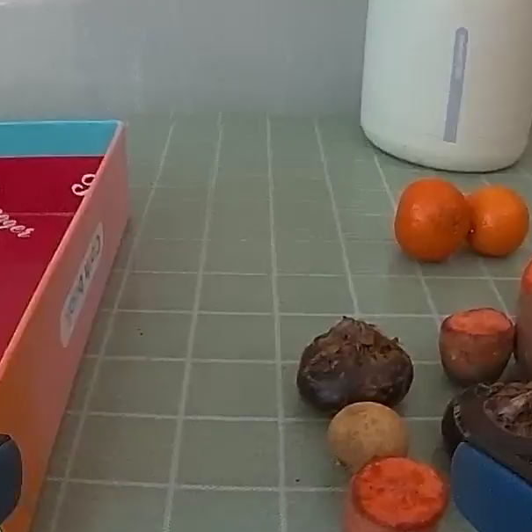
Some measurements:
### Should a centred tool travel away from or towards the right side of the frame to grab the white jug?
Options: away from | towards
towards

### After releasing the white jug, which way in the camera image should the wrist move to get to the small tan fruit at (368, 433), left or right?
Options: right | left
left

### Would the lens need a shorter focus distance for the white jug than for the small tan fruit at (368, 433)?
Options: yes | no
no

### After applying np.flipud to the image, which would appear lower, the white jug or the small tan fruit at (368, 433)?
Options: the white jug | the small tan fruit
the white jug

